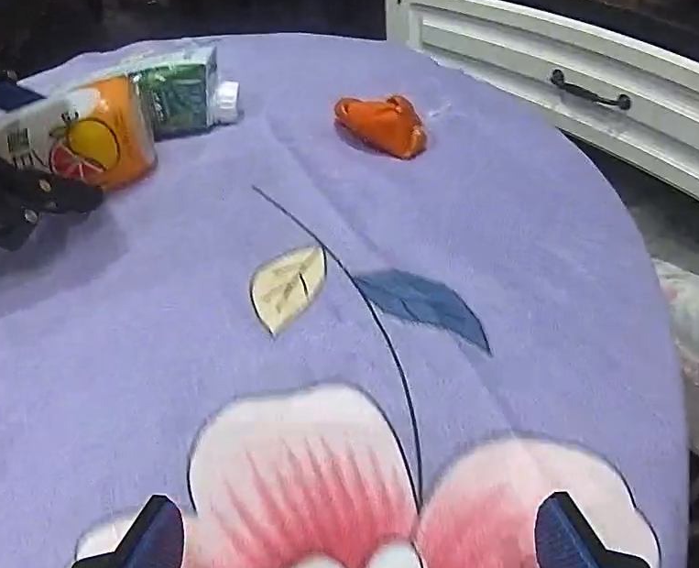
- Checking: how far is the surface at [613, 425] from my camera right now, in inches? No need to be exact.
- About 6 inches.
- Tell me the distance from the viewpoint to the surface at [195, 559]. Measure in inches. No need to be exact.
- 5 inches.
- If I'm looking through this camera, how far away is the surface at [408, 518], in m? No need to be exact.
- It's 0.14 meters away.
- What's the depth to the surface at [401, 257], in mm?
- It's about 226 millimeters away.
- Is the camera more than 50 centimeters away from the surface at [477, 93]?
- no
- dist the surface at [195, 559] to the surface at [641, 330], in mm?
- That's roughly 169 millimeters.
